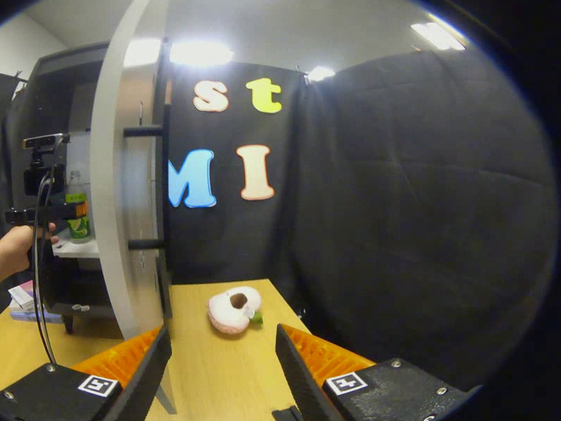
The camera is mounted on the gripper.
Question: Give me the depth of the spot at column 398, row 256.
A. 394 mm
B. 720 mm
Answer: B. 720 mm

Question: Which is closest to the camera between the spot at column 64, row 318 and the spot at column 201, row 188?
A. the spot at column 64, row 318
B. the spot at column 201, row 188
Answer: A. the spot at column 64, row 318

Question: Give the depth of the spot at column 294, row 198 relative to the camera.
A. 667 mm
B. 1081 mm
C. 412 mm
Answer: B. 1081 mm

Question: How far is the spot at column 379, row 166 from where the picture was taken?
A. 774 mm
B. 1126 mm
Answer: A. 774 mm

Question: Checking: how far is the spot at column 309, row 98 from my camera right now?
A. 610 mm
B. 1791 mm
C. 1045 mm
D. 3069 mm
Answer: C. 1045 mm

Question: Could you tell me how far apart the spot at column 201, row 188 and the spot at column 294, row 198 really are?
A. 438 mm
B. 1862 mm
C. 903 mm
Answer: A. 438 mm

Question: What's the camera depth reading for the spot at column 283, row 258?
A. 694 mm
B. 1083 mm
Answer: B. 1083 mm

